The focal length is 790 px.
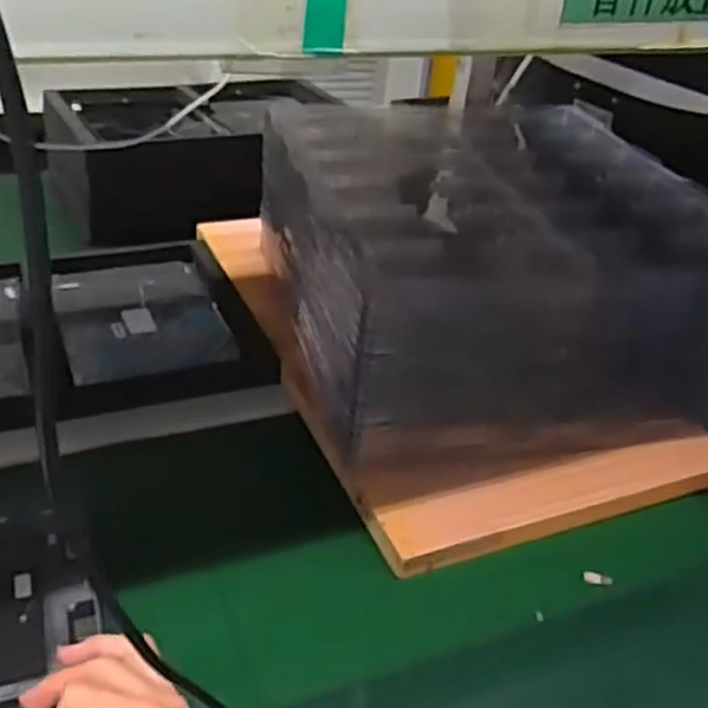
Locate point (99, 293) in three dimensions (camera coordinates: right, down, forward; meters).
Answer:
(-0.295, -0.071, 0.902)

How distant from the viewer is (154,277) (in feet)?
3.106

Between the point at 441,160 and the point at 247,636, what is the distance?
54.3 centimetres

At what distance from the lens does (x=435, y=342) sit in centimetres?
65.2

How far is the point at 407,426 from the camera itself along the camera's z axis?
2.200 feet

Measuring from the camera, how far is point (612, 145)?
916 mm

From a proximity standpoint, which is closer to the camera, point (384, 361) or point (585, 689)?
point (585, 689)

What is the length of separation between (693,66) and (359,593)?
0.713 meters

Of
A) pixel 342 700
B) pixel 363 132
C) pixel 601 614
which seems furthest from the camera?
pixel 363 132

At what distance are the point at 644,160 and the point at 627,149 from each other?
0.118 ft

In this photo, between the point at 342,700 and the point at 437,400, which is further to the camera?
the point at 437,400

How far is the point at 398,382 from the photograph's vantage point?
2.157ft

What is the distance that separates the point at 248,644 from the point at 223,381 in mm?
314

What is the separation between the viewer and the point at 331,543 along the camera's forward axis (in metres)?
0.648

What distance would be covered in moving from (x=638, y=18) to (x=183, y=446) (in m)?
0.497

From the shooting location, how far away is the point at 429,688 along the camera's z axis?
1.761 ft

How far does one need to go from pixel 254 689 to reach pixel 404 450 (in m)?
0.239

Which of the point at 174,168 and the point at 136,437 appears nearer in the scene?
the point at 136,437

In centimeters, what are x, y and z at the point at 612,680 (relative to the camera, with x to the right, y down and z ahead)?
(18.3, 23.0, 57.3)

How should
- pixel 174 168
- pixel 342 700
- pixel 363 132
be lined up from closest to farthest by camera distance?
pixel 342 700
pixel 363 132
pixel 174 168

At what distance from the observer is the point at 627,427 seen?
727 millimetres

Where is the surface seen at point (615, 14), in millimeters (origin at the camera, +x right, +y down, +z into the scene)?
(111, -145, 331)

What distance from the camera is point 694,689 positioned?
56.6 centimetres
